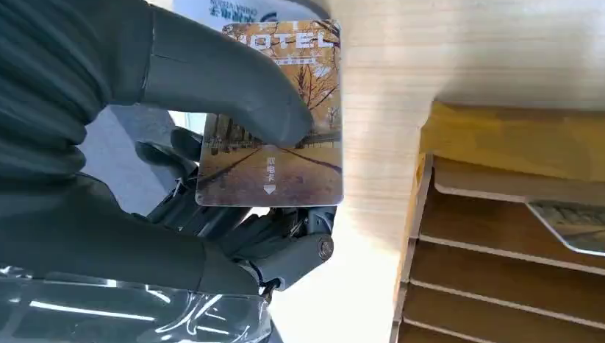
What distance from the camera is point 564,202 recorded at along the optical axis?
132mm

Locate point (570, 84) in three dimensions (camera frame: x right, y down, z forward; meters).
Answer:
(0.139, -0.045, 0.163)

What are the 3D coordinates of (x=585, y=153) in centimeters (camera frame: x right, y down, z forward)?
(13.5, -0.9, 14.9)

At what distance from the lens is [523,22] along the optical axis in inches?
6.01

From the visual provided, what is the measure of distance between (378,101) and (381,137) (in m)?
0.027

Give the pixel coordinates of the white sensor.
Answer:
(236, 8)

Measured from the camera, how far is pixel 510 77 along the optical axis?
0.169 m

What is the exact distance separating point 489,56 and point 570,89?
4.5cm

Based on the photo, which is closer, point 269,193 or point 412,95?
point 269,193

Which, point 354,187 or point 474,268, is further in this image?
point 354,187

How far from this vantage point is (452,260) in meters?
0.171

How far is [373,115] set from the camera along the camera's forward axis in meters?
0.206

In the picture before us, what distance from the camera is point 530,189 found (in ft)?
0.457

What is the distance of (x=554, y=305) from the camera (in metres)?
0.147

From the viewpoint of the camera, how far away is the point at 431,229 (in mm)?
158

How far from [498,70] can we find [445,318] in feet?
0.446

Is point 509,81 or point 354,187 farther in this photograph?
point 354,187

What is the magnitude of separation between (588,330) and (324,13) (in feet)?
0.703

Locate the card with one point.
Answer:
[270,170]
